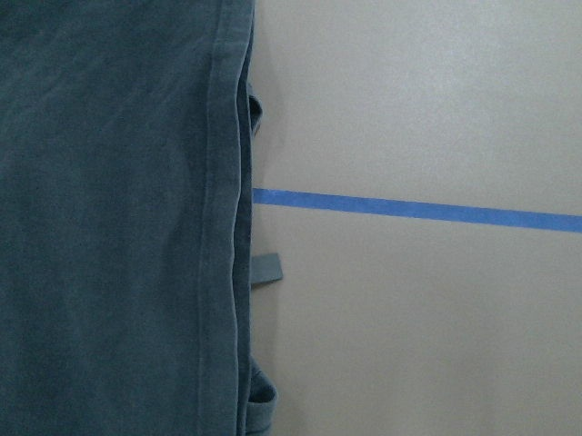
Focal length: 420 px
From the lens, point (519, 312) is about 9.4 in away.
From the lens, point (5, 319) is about 9.9 in away.
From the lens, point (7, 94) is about 11.2 in away.
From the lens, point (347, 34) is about 11.2 in away.
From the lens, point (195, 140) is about 10.5 in away.
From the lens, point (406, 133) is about 10.5 in away.
